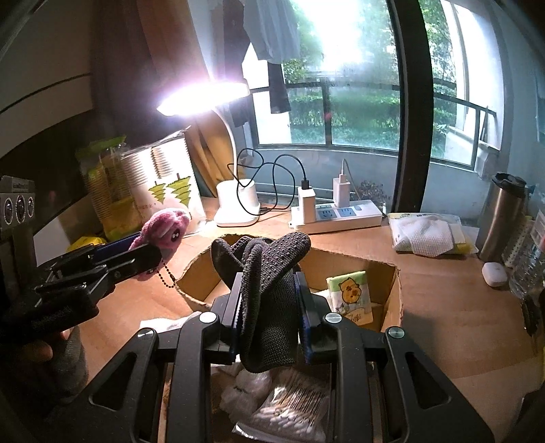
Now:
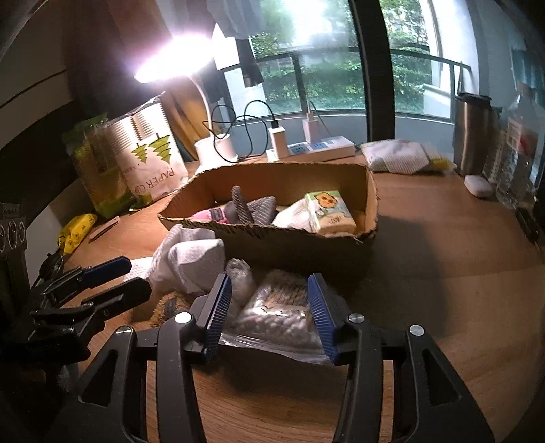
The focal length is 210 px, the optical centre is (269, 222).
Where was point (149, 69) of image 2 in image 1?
[173, 102]
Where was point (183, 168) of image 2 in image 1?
[202, 212]
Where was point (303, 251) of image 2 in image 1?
hidden
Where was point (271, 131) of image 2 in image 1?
[300, 191]
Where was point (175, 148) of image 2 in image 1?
[195, 188]
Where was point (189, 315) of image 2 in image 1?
on the gripper
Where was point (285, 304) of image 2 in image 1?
[298, 410]
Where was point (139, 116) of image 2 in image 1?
[160, 151]
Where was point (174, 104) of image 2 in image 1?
[199, 136]
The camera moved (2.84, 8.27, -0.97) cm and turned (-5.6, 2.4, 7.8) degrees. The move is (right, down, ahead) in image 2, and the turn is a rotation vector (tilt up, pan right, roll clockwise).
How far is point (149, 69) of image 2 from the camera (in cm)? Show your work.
Match in image 1: (173, 102)
Lens distortion: too large to triangulate
Estimated depth ~ 25.7 cm
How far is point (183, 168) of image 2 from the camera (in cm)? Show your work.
Match in image 1: (202, 212)
Lens distortion: too large to triangulate
Estimated depth ~ 45.1 cm
